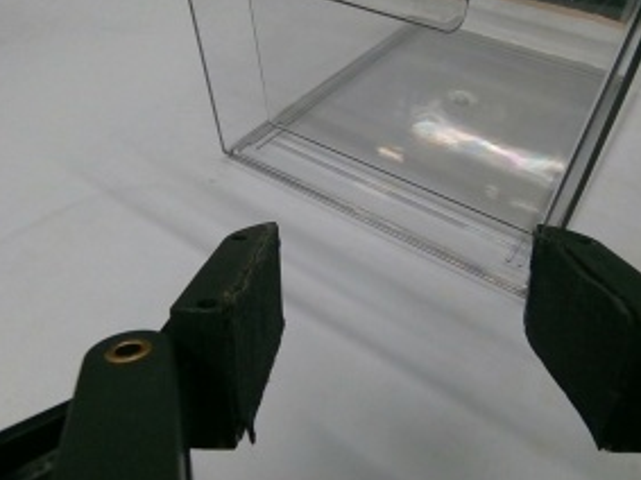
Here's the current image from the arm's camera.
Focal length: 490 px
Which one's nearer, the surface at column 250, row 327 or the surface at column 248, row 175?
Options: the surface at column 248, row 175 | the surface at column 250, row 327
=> the surface at column 250, row 327
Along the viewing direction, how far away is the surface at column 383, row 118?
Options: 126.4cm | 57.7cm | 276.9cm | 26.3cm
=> 26.3cm
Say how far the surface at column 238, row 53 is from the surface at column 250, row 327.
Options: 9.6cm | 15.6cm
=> 15.6cm
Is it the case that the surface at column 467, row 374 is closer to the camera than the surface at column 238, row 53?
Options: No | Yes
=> Yes
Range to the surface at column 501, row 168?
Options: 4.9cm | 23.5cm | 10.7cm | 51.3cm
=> 23.5cm
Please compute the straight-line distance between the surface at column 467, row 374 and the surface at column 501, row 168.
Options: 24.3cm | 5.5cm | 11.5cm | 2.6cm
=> 11.5cm
